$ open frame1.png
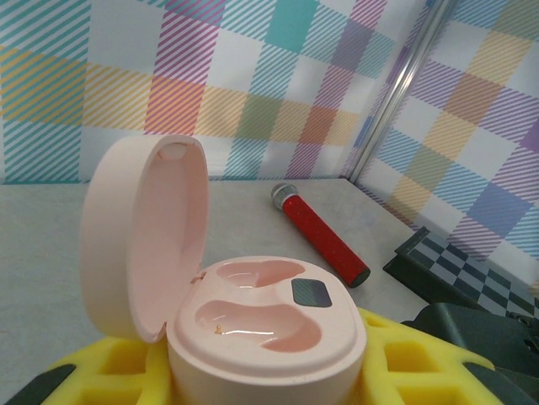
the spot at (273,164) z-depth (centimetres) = 73.9
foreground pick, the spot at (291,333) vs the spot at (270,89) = spot at (291,333)
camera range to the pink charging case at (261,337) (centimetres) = 6.4
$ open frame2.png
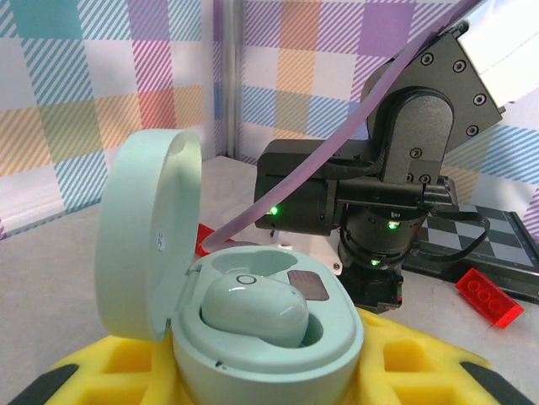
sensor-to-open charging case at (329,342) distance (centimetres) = 5.7
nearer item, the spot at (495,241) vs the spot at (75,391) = spot at (75,391)
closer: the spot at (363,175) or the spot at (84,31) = spot at (363,175)
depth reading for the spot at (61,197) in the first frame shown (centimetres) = 44.1
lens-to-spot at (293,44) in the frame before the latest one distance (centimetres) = 59.1
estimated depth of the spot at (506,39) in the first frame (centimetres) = 66.9
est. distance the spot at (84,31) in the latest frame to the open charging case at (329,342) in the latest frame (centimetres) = 60.1
